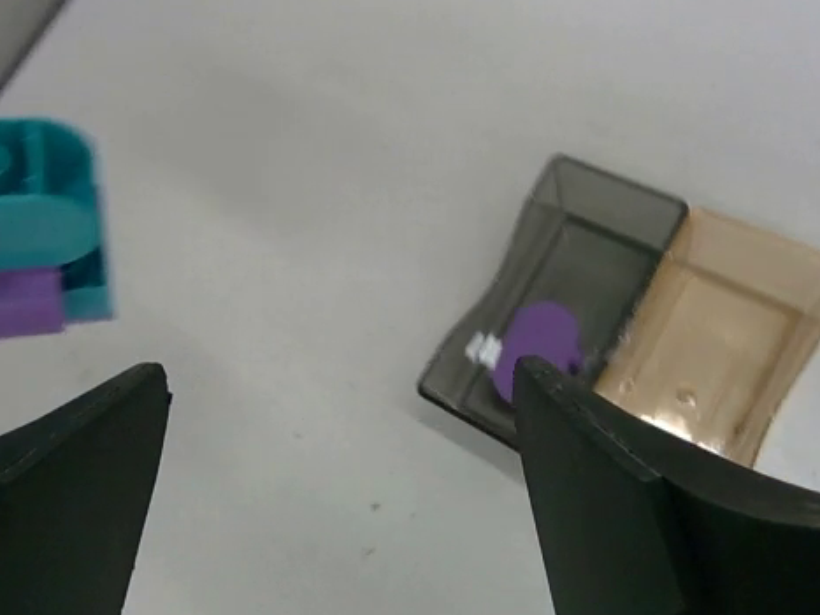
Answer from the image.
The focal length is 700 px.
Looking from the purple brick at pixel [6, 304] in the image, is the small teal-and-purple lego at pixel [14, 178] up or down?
up
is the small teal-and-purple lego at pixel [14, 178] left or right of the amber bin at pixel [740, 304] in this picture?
left
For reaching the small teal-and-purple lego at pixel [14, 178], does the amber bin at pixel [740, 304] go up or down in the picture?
up
